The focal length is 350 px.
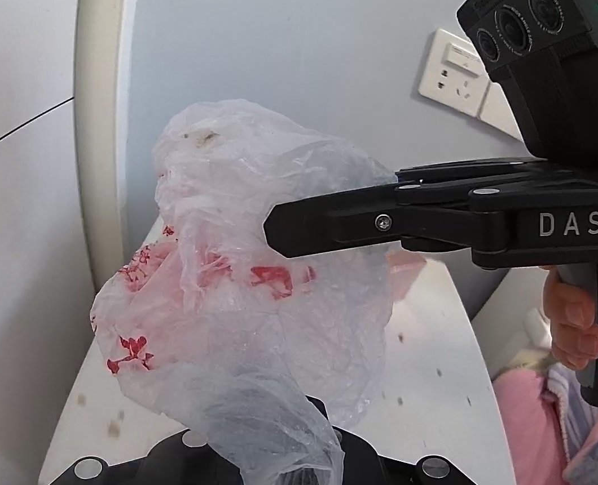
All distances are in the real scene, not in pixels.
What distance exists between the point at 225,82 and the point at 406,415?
0.364m

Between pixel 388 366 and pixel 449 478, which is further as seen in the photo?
pixel 388 366

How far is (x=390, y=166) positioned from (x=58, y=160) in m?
0.386

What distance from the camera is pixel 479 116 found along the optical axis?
1.156ft

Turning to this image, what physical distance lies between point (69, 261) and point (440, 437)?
0.468 meters

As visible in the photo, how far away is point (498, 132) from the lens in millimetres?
365

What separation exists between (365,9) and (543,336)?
42.3cm

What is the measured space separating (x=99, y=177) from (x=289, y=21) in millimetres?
290

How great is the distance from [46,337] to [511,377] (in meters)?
0.600

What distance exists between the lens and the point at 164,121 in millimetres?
357

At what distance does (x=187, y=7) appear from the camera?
28.1cm

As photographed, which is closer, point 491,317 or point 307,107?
point 307,107

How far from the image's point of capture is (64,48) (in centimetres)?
26.0

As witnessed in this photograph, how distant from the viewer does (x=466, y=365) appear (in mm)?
321

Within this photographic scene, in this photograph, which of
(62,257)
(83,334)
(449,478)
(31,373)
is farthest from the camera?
(83,334)

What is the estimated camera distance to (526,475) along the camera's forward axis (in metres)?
0.270

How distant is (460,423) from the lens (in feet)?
0.854

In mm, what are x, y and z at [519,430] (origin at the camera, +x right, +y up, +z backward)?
(276, -210, -311)

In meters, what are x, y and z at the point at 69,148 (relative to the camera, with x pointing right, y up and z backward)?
(-0.265, 0.122, -0.337)

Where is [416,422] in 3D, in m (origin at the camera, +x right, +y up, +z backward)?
(0.104, -0.147, -0.253)

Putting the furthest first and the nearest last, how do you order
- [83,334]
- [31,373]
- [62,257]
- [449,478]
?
[83,334] > [62,257] > [31,373] > [449,478]

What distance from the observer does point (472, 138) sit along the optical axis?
372 millimetres

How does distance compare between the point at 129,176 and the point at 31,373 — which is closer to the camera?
the point at 31,373
